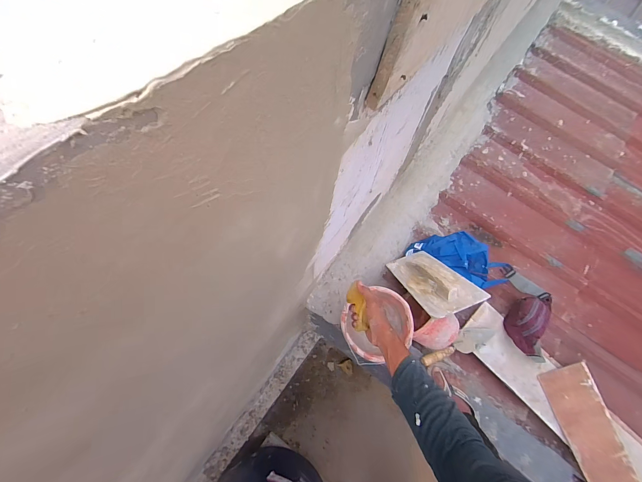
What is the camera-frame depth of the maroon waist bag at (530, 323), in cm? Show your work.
Opposite edges: (543, 292), (543, 362)
Physical span across the view: about 27.0 cm
Span in pixels = 362 - 292 = 70 px
Focal length: about 300 px
Distance = focal length * physical span / span in pixels = 300 * 27.0 / 70 = 115.7 cm
